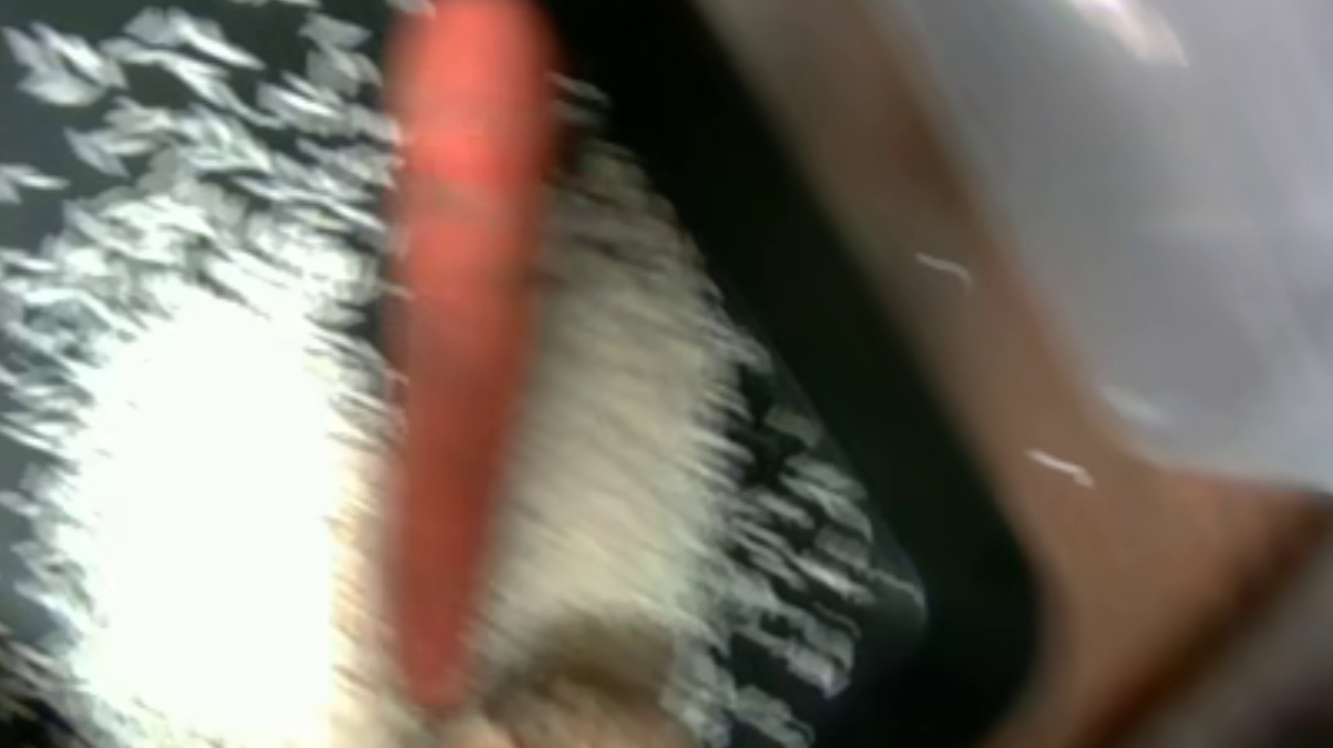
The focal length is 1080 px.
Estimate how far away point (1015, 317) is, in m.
0.270
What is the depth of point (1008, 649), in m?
0.240
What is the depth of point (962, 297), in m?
0.264
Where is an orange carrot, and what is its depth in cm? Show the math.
Location: (473, 58)
Endpoints: (393, 347), (530, 347)
Size in pixels = 530 - 393 = 137 px
True size ≈ 2.5 cm
Distance = focal length · true size / size in pixels = 1080 · 2.5 / 137 = 19.7 cm
